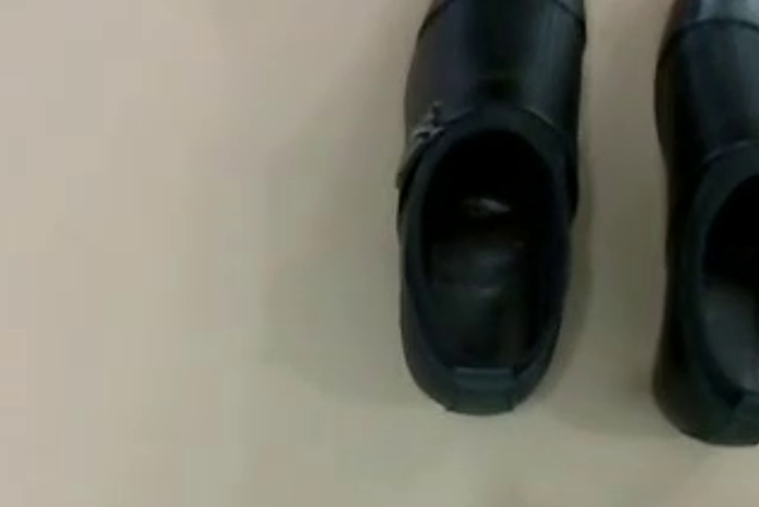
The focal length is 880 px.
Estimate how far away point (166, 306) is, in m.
0.448
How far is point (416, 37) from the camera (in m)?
0.433
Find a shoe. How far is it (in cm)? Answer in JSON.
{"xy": [493, 80], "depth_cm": 37.1}
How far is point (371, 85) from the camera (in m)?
0.448
